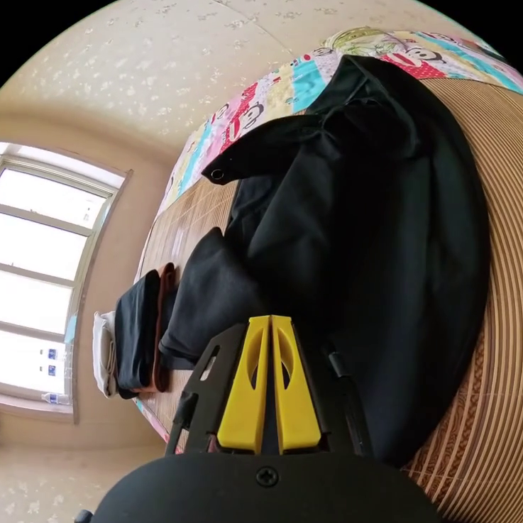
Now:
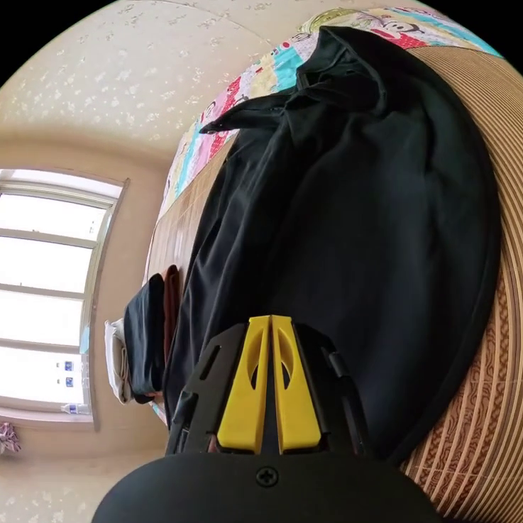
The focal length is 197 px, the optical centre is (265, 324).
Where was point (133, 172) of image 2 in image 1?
[137, 164]
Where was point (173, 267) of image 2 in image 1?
[170, 264]
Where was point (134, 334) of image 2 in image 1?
[125, 328]
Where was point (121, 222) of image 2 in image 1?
[119, 213]
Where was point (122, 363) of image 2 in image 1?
[109, 356]
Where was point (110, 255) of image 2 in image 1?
[105, 245]
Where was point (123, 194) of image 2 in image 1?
[124, 185]
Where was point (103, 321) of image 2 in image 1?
[92, 312]
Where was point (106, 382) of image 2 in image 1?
[90, 374]
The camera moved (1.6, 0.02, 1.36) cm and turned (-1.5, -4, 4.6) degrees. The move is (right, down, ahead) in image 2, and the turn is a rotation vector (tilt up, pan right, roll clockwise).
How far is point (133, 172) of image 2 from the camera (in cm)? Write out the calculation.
Match in image 1: (137, 164)
Lens distortion: too large to triangulate
Depth ≈ 116.4 cm
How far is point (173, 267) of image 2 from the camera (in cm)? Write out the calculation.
Match in image 1: (170, 264)
Lens distortion: too large to triangulate
Depth ≈ 54.9 cm
